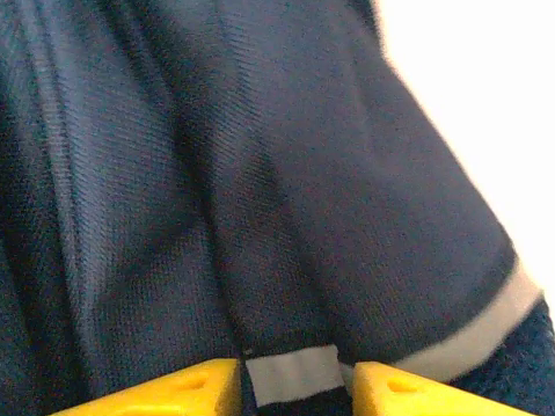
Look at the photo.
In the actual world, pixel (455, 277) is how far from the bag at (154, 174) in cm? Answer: 6.5
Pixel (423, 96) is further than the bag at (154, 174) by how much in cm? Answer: 5.5
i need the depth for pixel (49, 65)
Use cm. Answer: 8.5
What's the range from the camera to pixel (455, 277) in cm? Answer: 9.4
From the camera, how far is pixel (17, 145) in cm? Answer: 8.7
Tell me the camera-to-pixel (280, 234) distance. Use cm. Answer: 9.9
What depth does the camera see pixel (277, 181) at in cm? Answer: 9.6
